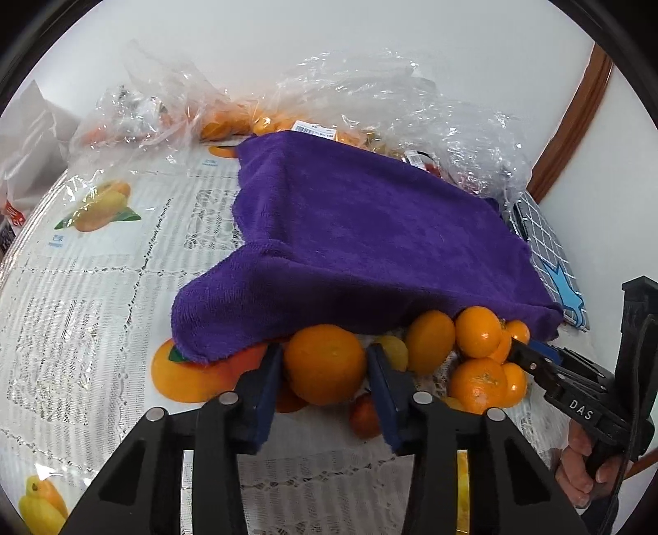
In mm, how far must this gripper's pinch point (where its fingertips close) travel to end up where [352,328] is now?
25

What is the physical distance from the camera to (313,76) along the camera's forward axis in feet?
0.904

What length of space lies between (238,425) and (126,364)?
7.7 centimetres

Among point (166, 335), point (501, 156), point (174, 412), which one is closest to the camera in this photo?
point (174, 412)

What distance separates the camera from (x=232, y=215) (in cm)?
18.3

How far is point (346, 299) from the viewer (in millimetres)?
131

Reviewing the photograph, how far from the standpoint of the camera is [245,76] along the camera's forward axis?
0.268 meters

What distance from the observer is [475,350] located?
5.17 inches

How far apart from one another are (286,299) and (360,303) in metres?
0.041

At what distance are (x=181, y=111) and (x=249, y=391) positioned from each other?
0.277 metres

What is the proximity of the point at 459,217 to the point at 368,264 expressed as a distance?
0.705ft

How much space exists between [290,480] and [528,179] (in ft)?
1.682

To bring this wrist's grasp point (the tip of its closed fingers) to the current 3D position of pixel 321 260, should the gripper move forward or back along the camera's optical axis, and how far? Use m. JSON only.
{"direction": "forward", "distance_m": 0.044}

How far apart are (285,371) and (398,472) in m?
0.083

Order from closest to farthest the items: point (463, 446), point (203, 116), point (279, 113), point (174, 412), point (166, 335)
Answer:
point (463, 446), point (174, 412), point (166, 335), point (203, 116), point (279, 113)

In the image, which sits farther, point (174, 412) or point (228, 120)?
point (228, 120)

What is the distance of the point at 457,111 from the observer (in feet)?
0.980

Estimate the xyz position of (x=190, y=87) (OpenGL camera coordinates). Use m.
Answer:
(-0.151, 0.219, -0.188)

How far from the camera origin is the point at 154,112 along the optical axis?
17.1cm

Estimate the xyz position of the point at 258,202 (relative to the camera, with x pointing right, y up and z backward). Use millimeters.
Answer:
(-45, 54, -158)

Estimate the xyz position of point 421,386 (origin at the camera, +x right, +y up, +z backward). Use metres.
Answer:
(0.060, -0.064, -0.143)

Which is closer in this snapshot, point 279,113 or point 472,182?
point 279,113

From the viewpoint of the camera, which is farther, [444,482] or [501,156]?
[501,156]

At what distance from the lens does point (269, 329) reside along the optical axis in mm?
127

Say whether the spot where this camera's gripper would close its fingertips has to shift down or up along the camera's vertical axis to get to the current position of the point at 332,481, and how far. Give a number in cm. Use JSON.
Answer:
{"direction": "down", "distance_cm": 5.9}

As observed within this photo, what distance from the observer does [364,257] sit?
0.633 feet

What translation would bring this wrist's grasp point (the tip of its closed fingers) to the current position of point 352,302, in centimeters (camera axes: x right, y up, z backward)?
(1.5, 2.5, -0.3)
